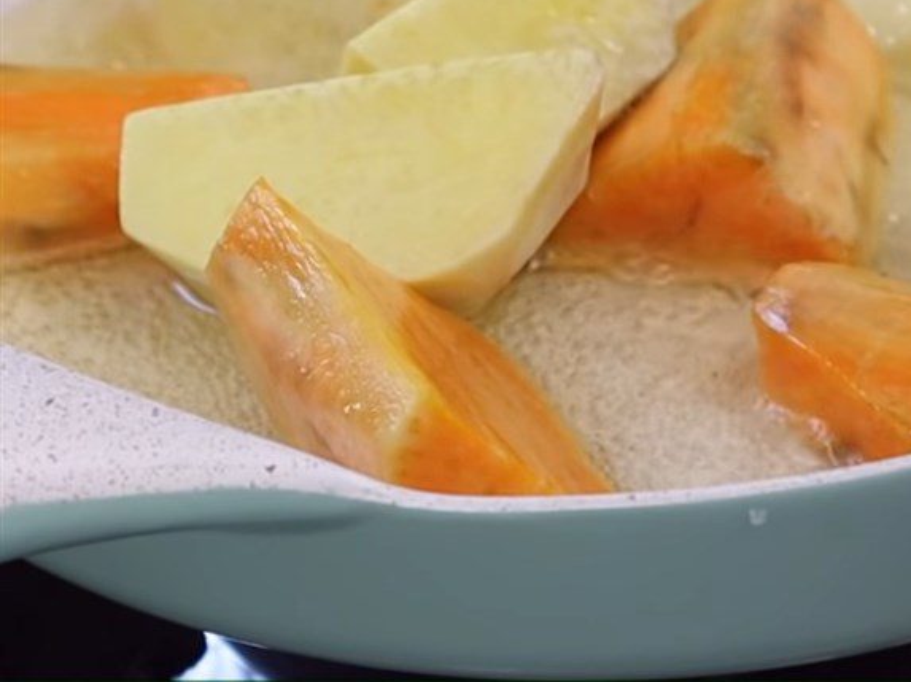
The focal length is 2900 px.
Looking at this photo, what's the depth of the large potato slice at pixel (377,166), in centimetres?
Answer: The large potato slice at pixel (377,166) sits about 45.0 centimetres away.
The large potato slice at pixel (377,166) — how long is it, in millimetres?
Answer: Around 73 millimetres, longest side.
